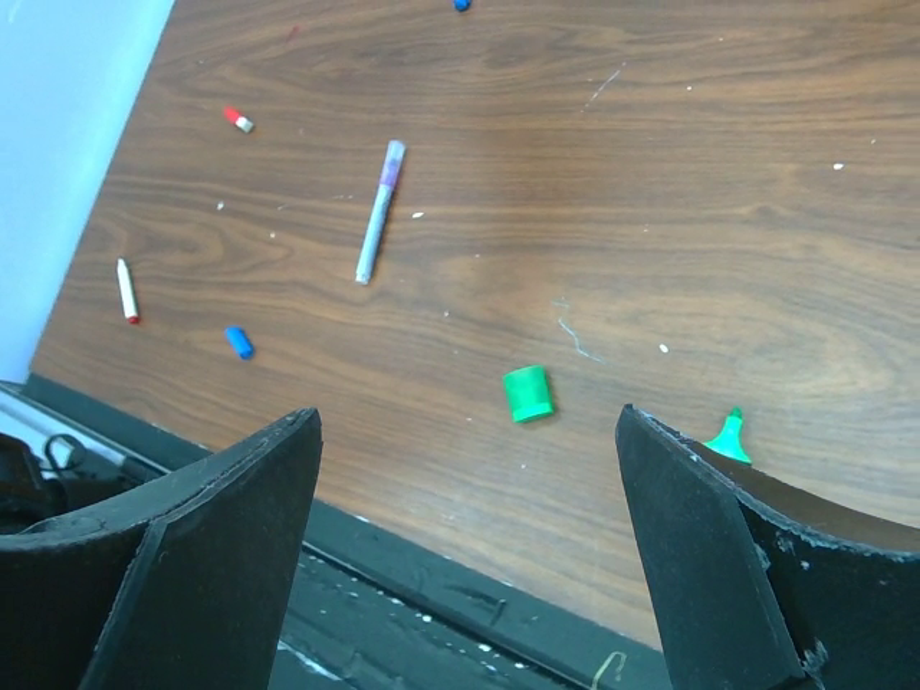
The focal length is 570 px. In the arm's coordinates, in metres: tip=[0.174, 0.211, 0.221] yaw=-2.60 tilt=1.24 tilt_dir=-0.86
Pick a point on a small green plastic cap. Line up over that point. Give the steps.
Small green plastic cap: at (528, 394)
Going straight down, the gripper lands at: (627, 488)
Gap right in the picture: about -0.052 m
Gap up in the picture: about 0.058 m
Picture right, in the arm's axes = (cos(yaw), sin(yaw)) = (cos(-2.60), sin(-2.60)) = (-0.857, -0.516)
Picture up, in the arm's axes = (-sin(yaw), cos(yaw)) = (0.516, -0.857)
Move = gap right * picture right + gap up * picture up = -0.052 * (-0.857, -0.516) + 0.058 * (0.516, -0.857) = (0.074, -0.023) m
Target = tip + move = (0.174, 0.211) + (0.074, -0.023) = (0.248, 0.188) m
Distance to move = sqrt(0.074^2 + (-0.023)^2) = 0.077 m
Lined up before moving (within 0.02 m)? 0.077 >= 0.02, so no
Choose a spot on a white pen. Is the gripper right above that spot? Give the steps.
White pen: at (397, 150)
Going straight down, the gripper lands at: (627, 488)
Gap right in the picture: about -0.153 m
Gap up in the picture: about 0.267 m
Picture right, in the arm's axes = (cos(yaw), sin(yaw)) = (cos(-2.60), sin(-2.60)) = (-0.857, -0.516)
Picture up, in the arm's axes = (-sin(yaw), cos(yaw)) = (0.516, -0.857)
Move = gap right * picture right + gap up * picture up = -0.153 * (-0.857, -0.516) + 0.267 * (0.516, -0.857) = (0.269, -0.150) m
Target = tip + move = (0.174, 0.211) + (0.269, -0.150) = (0.443, 0.061) m
Distance to move = sqrt(0.269^2 + (-0.150)^2) = 0.308 m
Lined up (within 0.02 m)? 0.308 >= 0.02, so no
